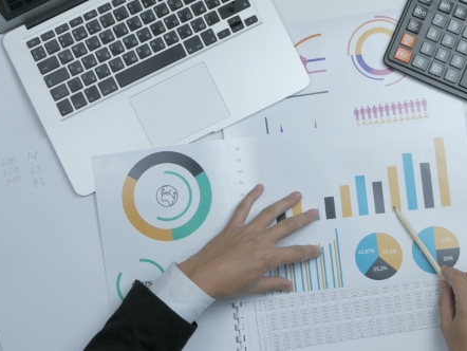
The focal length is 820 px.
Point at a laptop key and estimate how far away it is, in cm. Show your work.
Position in the image: (150, 66)
Endpoints: (117, 81), (183, 50)
Size in pixels = sqrt((183 - 117)^2 + (81 - 50)^2) = 73 px
True size ≈ 8.9 cm
Distance = focal length * true size / size in pixels = 820 * 8.9 / 73 = 100.0 cm
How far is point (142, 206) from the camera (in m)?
1.02
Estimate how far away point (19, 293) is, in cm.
101.3
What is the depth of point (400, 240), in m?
1.02
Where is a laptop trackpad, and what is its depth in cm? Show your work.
Position in the image: (180, 106)
Endpoints: (141, 123), (218, 90)
Size in pixels = sqrt((218 - 141)^2 + (123 - 90)^2) = 84 px
True size ≈ 10.3 cm
Distance = focal length * true size / size in pixels = 820 * 10.3 / 84 = 100.5 cm
